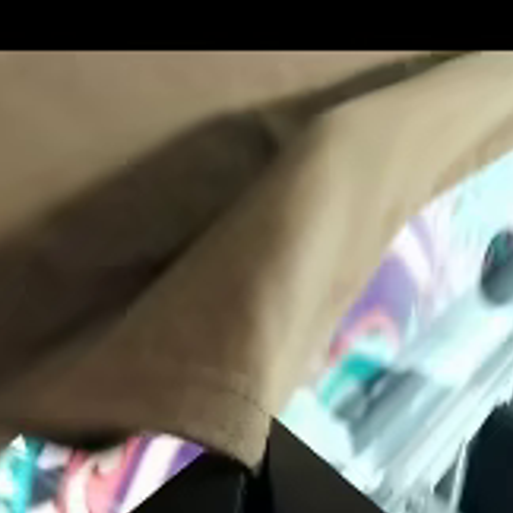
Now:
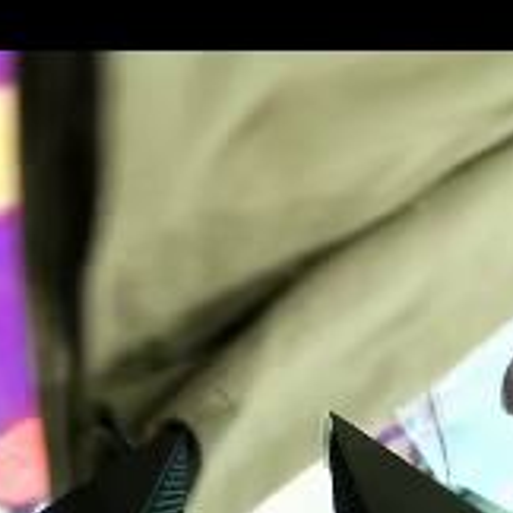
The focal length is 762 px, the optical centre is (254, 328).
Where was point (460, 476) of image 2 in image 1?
[387, 348]
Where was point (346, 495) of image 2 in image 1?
on the gripper
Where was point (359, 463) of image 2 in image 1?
on the gripper
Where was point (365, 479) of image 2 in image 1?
on the gripper
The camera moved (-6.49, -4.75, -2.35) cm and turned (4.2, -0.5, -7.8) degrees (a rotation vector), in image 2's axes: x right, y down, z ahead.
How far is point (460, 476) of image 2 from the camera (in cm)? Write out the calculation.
In image 1: (387, 348)
Lens distortion: small
Corrected for the turn = (387, 348) rotated by (-4.2, 0.5, 7.8) degrees = (387, 423)
Disparity in x = 387 - 460 = -73 px
Pixels from centre = 387 - 254 = 133 px
Depth = (focal length · move right - pixels from centre · move ahead) / disparity = (762 · (-6.49) - 133 · (-2.35)) / (-73) = (-4945.38 - (-312.55)) / (-73) = -4632.83 / (-73) = 63.5 cm
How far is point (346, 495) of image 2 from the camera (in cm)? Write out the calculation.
In image 1: it moves with the camera, so can't triangulate
Depth ≈ 14.6 cm
